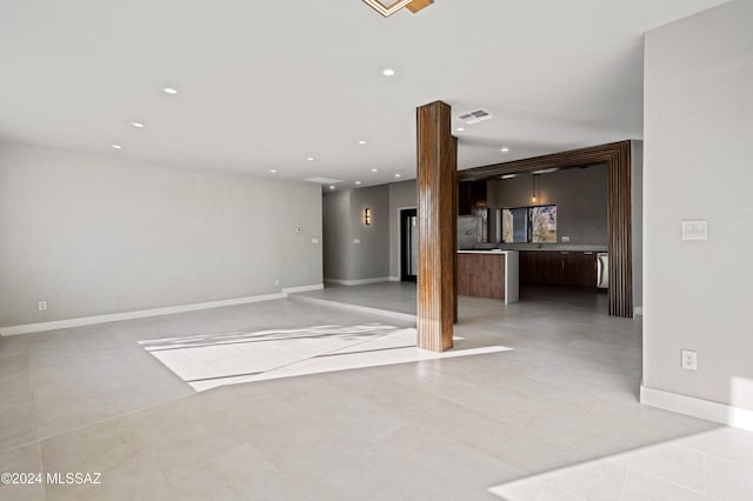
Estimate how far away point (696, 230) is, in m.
2.502
